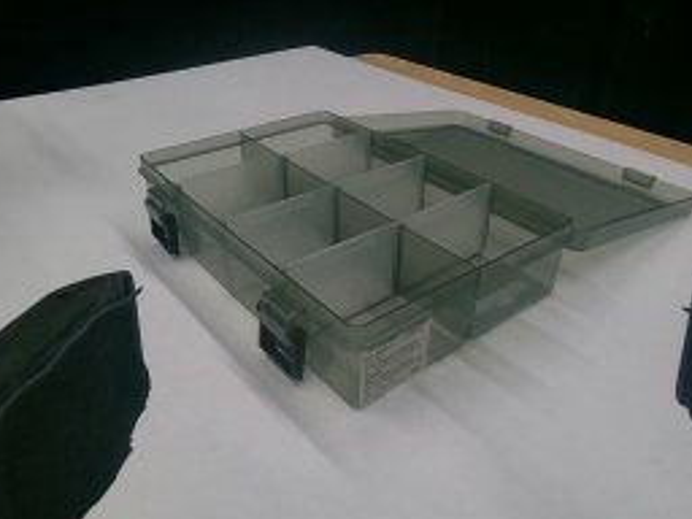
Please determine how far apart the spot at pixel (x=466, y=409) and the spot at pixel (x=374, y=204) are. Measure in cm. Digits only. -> 13
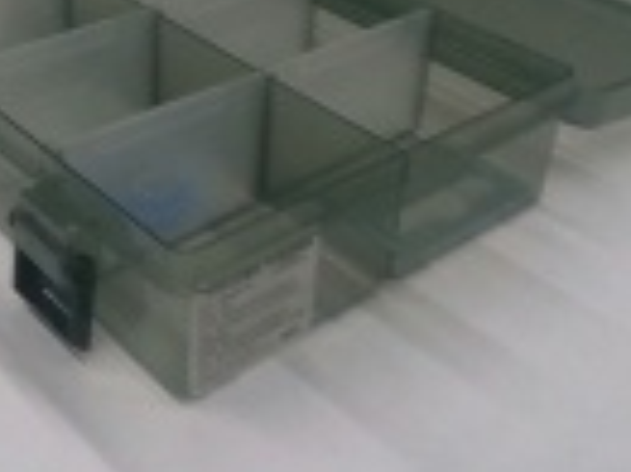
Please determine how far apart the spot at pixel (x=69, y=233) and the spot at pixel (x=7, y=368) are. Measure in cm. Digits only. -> 4
